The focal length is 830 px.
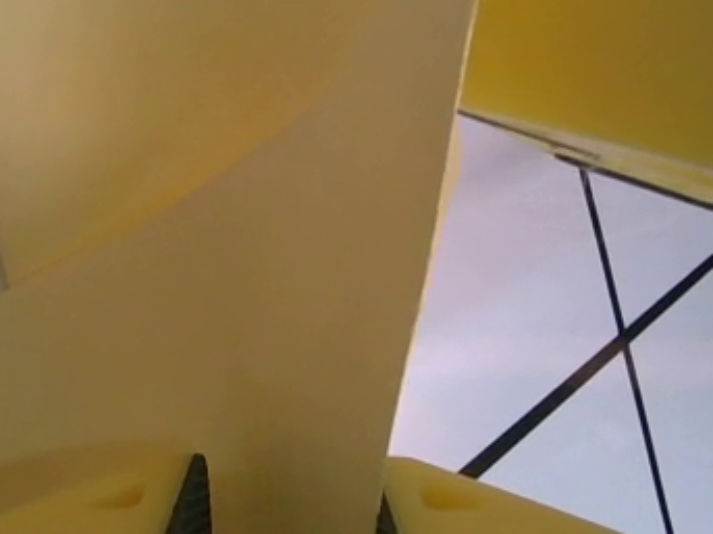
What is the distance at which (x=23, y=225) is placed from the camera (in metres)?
0.10

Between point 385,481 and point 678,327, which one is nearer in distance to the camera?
point 385,481

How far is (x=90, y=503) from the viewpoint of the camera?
7.7cm

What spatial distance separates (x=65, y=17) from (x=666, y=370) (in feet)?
0.61

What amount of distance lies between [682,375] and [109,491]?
7.64 inches

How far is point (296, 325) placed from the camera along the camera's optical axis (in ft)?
0.29

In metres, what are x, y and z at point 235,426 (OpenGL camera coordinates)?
(-0.014, -0.018, -0.095)

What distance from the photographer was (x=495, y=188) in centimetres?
17.6

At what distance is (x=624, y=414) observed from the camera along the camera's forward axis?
210 millimetres

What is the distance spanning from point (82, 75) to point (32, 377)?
0.04m

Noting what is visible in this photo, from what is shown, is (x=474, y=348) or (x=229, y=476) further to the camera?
(x=474, y=348)

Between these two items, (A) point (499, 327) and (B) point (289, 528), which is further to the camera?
(A) point (499, 327)

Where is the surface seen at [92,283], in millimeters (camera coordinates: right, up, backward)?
(-32, -2, -99)

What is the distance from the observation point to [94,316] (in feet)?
0.32

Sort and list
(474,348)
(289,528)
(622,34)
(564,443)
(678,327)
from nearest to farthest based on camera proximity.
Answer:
(622,34) → (289,528) → (474,348) → (564,443) → (678,327)

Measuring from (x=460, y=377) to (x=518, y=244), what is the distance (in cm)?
3.6

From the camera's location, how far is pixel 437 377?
0.16m

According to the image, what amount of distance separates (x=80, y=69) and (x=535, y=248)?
0.11 m

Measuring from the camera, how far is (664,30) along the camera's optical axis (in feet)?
0.21

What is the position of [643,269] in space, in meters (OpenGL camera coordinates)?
(0.075, 0.000, -0.226)

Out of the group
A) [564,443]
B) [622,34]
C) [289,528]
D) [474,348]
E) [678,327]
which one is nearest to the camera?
[622,34]

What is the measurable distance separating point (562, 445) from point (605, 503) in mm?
23

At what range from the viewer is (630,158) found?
8.4 centimetres
